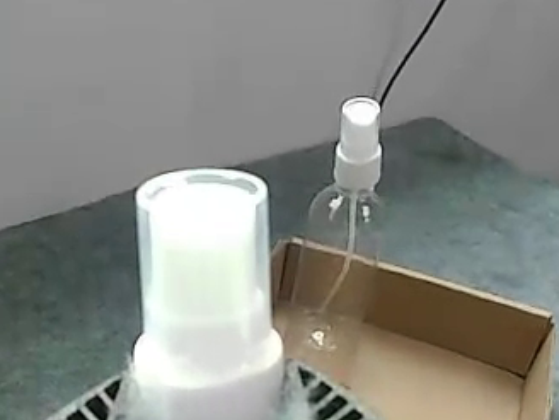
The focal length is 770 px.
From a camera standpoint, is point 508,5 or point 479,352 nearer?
point 479,352

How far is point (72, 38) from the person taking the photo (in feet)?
1.595

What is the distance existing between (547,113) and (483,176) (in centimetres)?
29.2

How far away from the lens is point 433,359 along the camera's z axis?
44.3 centimetres

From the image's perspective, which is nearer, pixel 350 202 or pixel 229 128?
pixel 350 202

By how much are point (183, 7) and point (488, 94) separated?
1.281 feet

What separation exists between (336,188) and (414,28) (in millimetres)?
363

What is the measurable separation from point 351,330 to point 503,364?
84 mm

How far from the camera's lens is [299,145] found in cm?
67.9

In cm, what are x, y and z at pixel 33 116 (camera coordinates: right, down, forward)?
(-15.9, -6.1, 49.0)

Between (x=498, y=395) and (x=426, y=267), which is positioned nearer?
(x=498, y=395)

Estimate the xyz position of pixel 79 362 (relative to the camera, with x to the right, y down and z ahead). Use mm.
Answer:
(-106, 81, 394)

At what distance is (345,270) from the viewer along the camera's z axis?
16.72 inches

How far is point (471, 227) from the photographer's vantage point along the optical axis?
58.5cm

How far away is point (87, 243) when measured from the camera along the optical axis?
491mm

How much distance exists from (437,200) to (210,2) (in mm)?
228

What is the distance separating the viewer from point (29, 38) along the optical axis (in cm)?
46.5

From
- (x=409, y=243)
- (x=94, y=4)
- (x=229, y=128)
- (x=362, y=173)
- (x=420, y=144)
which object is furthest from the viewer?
(x=420, y=144)

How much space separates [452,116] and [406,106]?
0.247 ft

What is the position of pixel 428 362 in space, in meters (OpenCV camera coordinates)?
(0.083, 0.086, 0.439)

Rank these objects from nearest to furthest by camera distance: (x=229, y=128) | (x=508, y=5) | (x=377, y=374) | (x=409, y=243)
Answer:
(x=377, y=374) → (x=409, y=243) → (x=229, y=128) → (x=508, y=5)

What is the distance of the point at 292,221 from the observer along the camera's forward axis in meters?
0.556

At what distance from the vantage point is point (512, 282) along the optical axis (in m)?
0.529
